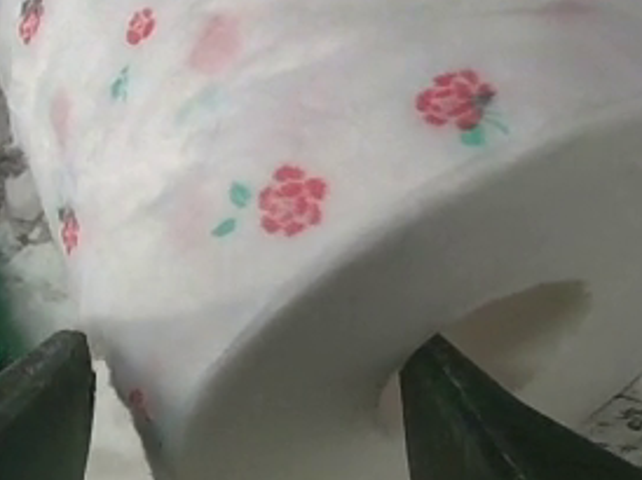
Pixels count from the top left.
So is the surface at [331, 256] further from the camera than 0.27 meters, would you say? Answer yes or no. no
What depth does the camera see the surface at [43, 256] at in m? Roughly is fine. 0.38 meters
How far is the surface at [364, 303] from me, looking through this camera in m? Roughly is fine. 0.12 meters
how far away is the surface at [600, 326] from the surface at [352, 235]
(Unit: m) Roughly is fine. 0.07 meters
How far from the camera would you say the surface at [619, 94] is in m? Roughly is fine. 0.11 meters
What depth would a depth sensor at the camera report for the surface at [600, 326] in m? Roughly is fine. 0.16 meters
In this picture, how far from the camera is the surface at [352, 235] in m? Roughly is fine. 0.11 meters
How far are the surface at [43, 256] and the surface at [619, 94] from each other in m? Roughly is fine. 0.31 meters
